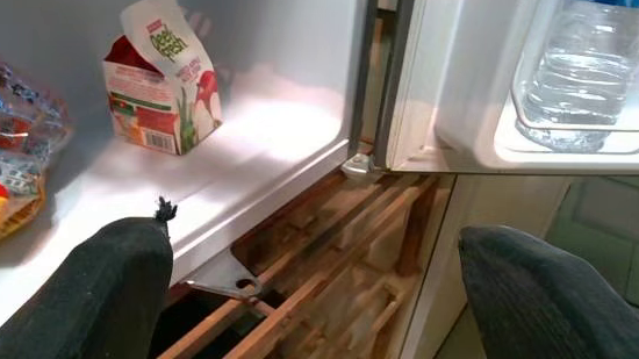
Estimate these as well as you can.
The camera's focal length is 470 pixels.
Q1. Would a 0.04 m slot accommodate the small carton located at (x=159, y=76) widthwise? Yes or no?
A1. No

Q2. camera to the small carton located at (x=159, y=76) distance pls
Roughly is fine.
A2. 0.33 m

